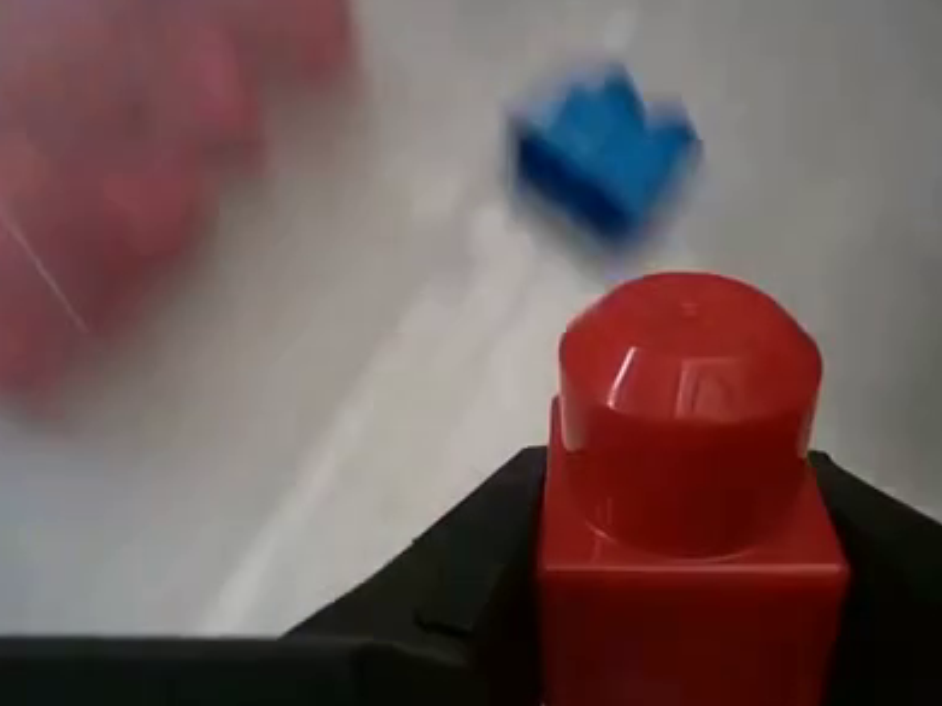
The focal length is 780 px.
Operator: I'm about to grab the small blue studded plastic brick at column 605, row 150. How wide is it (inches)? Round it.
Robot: 2 in
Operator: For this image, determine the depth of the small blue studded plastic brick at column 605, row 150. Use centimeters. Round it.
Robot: 29 cm
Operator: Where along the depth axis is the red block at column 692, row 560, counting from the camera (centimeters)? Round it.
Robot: 8 cm
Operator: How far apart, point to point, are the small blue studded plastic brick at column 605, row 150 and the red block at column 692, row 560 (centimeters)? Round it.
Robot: 24 cm
